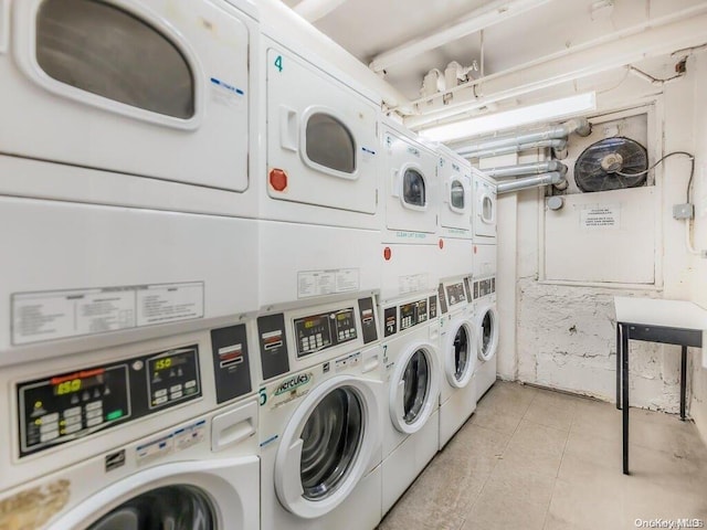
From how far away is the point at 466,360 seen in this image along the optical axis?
2.69 meters

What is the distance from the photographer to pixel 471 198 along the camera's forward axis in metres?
2.80

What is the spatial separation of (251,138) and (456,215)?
1.89 metres

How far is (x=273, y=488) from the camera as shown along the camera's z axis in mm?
1075

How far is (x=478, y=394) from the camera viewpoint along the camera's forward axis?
3.13 m

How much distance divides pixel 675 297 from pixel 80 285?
157 inches

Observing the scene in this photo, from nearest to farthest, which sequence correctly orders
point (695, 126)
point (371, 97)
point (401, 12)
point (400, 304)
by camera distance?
point (371, 97), point (400, 304), point (401, 12), point (695, 126)

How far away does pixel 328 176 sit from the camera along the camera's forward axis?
1.27 metres

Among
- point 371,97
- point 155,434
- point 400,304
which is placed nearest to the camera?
point 155,434

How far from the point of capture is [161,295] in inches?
31.0

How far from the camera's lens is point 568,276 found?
335 cm

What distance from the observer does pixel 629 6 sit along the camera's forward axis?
85.5 inches

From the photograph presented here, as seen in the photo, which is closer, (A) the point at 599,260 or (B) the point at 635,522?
(B) the point at 635,522

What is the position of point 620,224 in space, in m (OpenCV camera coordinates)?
(2.50, -0.38, 3.08)

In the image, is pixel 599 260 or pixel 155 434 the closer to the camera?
pixel 155 434

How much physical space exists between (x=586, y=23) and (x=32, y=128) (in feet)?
10.4

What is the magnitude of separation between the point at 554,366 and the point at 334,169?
335cm

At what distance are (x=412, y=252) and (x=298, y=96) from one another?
1.08 meters

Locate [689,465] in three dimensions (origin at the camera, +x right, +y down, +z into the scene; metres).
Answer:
(2.22, 1.32, 2.17)

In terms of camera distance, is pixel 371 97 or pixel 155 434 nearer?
pixel 155 434

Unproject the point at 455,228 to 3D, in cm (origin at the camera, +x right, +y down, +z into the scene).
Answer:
(77, -28, 249)

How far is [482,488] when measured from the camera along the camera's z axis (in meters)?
2.01

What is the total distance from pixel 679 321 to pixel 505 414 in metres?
1.50
